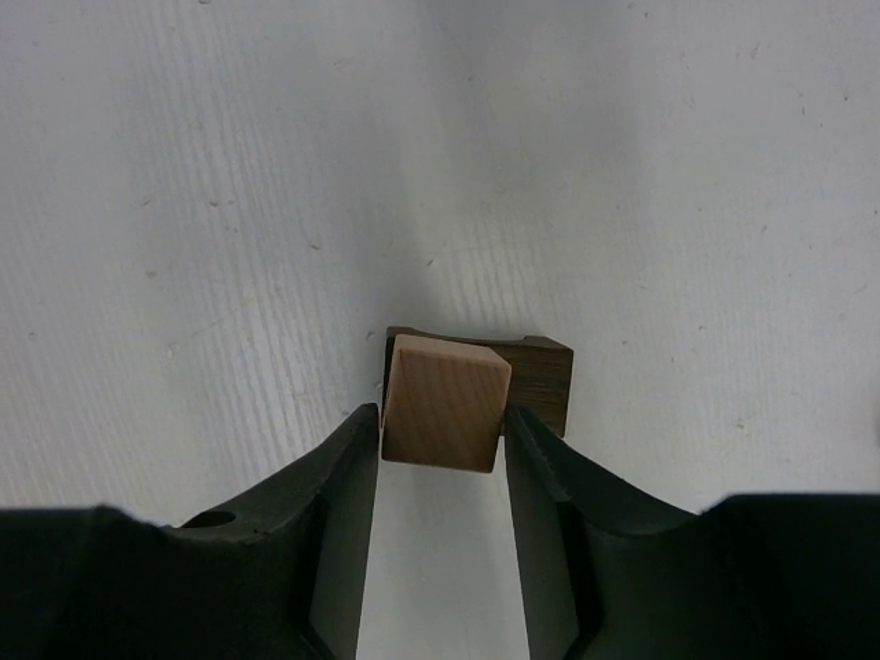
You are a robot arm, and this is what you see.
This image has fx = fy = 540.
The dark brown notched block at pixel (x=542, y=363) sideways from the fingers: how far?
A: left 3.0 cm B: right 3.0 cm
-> B
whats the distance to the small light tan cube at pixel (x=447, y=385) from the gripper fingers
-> 1.6 cm
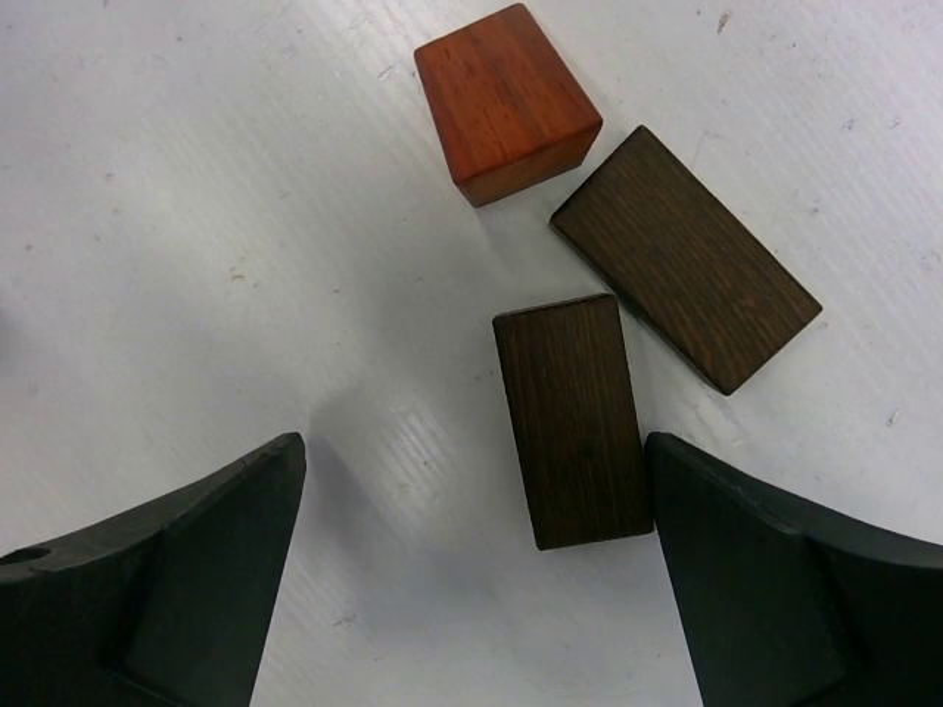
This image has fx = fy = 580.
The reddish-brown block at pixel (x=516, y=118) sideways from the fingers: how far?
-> Right 0.8 cm
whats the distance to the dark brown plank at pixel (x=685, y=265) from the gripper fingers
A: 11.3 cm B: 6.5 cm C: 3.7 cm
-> B
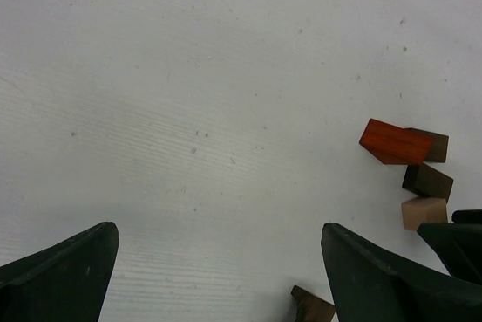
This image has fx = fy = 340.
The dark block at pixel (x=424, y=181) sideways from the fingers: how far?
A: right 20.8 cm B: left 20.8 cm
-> A
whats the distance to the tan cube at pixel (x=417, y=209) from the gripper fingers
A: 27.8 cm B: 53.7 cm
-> A
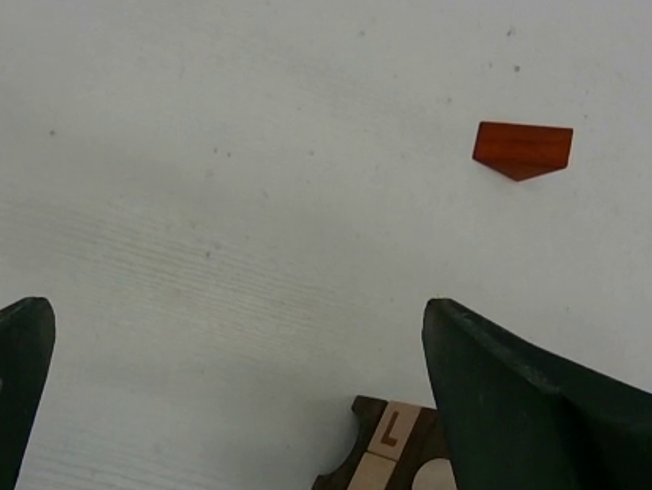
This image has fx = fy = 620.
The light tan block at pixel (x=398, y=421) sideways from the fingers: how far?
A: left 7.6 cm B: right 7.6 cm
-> B
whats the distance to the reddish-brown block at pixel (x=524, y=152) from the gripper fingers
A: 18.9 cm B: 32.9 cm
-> B
